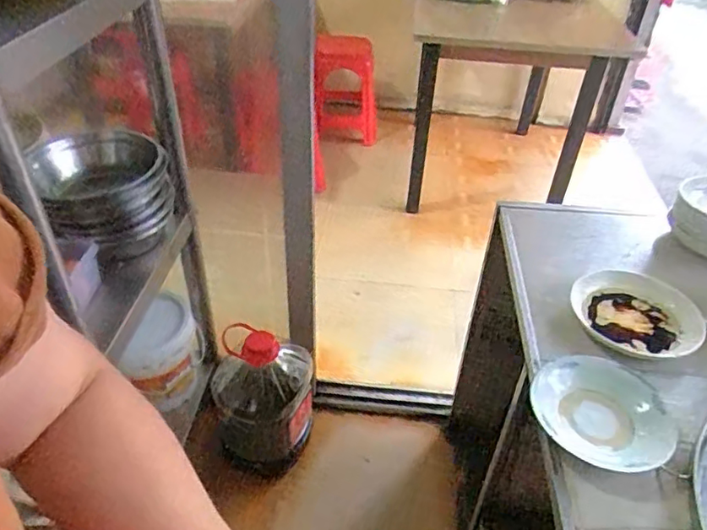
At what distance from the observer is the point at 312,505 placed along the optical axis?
1.308 metres

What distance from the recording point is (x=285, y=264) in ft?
4.320

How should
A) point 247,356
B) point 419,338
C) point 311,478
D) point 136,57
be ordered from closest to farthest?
1. point 136,57
2. point 247,356
3. point 311,478
4. point 419,338

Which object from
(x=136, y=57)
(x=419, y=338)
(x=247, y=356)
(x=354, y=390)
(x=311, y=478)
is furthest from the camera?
(x=419, y=338)

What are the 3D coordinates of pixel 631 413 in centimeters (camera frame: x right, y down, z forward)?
(32.4, 17.3, 66.5)

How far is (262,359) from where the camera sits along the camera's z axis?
1.227 m

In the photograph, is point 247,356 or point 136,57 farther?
point 247,356

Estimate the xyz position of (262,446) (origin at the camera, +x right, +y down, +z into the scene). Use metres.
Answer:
(-0.209, 0.414, 1.306)

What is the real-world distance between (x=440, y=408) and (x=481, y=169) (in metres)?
1.642

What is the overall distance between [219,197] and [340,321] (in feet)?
2.283

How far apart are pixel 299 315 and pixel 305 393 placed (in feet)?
0.611

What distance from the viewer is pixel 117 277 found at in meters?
1.028

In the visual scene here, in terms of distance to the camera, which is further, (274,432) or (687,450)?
(274,432)

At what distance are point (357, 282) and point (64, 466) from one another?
168.5 centimetres

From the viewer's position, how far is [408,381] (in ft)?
5.170

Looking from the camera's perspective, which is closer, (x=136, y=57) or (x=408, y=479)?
(x=136, y=57)

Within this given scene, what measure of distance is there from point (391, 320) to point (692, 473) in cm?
123.2

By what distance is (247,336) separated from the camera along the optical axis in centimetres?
123.6

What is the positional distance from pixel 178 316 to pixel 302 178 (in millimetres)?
409

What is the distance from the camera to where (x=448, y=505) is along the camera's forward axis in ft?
4.183

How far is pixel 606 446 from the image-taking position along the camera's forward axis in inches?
24.94

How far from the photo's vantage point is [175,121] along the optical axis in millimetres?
1088

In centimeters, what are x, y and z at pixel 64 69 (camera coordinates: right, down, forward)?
(-54.6, -36.9, 108.0)
